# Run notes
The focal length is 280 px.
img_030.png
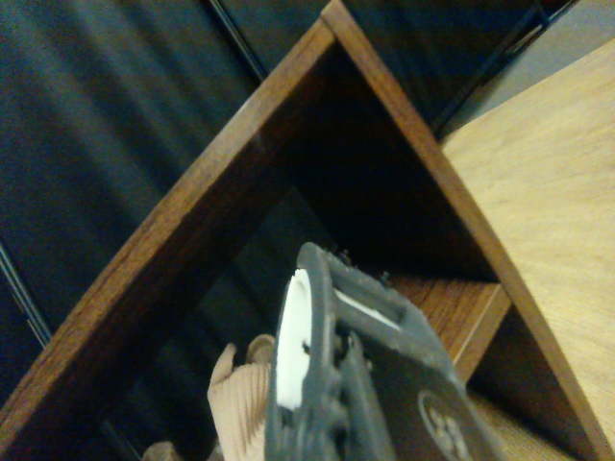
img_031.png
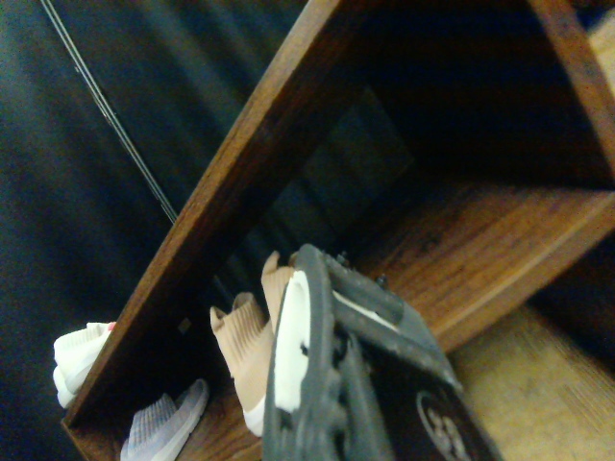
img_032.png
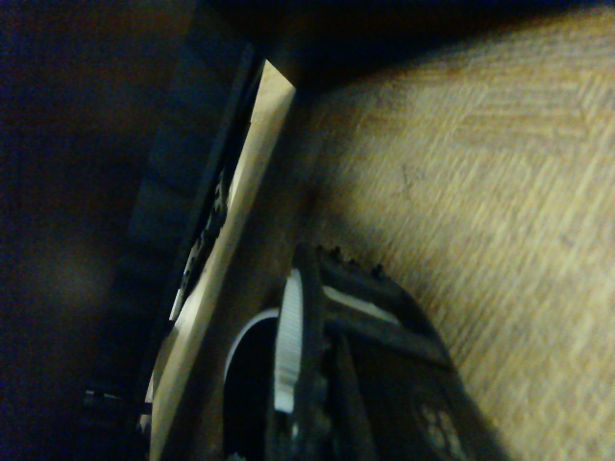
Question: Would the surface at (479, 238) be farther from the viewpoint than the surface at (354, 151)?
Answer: no

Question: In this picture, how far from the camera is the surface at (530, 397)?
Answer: Around 4.9 cm.

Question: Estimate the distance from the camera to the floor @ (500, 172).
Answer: Looks like 6.5 cm.

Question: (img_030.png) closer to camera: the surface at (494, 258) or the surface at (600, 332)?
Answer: Going with the surface at (494, 258).

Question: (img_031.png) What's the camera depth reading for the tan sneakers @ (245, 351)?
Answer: About 19.3 cm.

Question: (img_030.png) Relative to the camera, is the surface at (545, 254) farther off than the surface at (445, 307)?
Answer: yes

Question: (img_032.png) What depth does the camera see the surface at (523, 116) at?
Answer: That's 6.4 cm.

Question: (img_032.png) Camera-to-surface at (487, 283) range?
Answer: Estimated at 6.0 cm.

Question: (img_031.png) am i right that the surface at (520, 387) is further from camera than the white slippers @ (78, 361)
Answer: no

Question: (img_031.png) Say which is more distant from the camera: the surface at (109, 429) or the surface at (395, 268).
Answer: That would be the surface at (109, 429).

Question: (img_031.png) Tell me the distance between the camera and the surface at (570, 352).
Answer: Close to 18.6 cm.

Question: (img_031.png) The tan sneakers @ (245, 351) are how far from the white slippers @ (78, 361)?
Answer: Around 22.8 cm.

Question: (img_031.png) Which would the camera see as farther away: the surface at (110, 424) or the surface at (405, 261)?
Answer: That would be the surface at (110, 424).

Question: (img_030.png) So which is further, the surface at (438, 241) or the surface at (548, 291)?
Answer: That's the surface at (548, 291).

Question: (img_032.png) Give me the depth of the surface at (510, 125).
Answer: About 6.6 cm.

